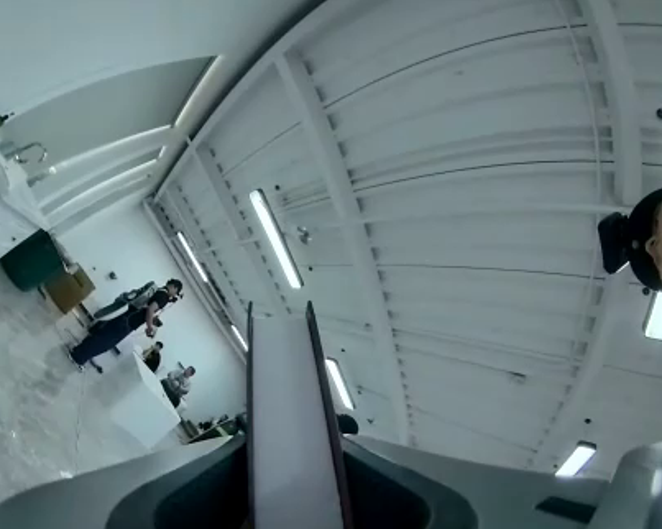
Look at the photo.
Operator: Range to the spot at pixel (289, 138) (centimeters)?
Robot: approx. 233.1 centimeters
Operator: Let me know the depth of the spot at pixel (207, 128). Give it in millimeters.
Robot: approx. 2589 millimeters
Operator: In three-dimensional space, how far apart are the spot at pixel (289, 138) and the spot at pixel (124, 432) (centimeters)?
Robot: approx. 358.2 centimeters
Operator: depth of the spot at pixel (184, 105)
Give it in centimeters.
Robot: approx. 215.6 centimeters
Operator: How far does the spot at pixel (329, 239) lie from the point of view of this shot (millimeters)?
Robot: approx. 2705 millimeters
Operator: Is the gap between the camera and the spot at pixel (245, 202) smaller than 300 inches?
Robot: yes
